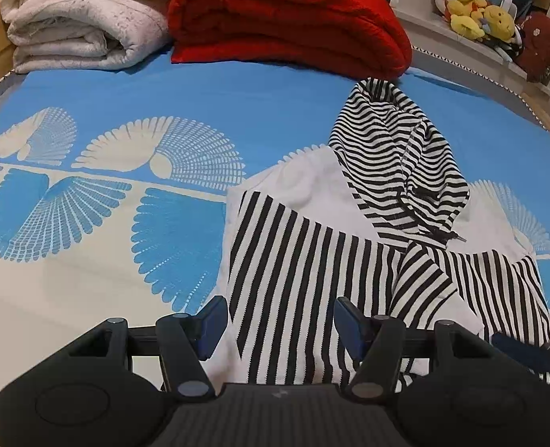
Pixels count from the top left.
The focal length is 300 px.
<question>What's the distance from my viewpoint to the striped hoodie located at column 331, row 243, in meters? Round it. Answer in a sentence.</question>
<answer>The depth of the striped hoodie located at column 331, row 243 is 0.33 meters.</answer>
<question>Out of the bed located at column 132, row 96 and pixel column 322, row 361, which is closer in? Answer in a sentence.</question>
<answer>Of the bed located at column 132, row 96 and pixel column 322, row 361, nearest the camera position is pixel column 322, row 361.</answer>
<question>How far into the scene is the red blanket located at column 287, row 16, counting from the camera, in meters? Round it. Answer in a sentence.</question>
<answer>The red blanket located at column 287, row 16 appears at a camera distance of 0.51 meters.</answer>
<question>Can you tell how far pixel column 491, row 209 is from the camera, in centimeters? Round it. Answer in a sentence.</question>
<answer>The distance from the camera to pixel column 491, row 209 is 41 centimeters.</answer>
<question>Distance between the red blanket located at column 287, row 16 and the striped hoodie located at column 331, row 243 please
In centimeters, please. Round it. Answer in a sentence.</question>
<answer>The distance of the red blanket located at column 287, row 16 from the striped hoodie located at column 331, row 243 is about 49 centimeters.</answer>
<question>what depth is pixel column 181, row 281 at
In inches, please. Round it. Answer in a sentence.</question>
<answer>Seen from the camera, pixel column 181, row 281 lies at a depth of 12 inches.</answer>
